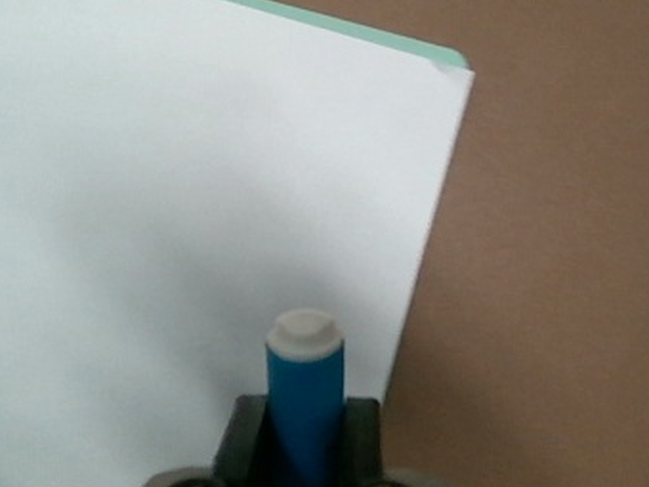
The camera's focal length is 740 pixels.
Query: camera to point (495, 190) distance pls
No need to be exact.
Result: 313 millimetres.
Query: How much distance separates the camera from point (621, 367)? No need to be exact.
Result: 319 millimetres.
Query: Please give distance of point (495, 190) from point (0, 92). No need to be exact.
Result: 213 millimetres.
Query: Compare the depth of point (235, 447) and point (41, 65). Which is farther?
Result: Point (41, 65).
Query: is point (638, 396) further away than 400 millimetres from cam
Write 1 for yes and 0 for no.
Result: 0
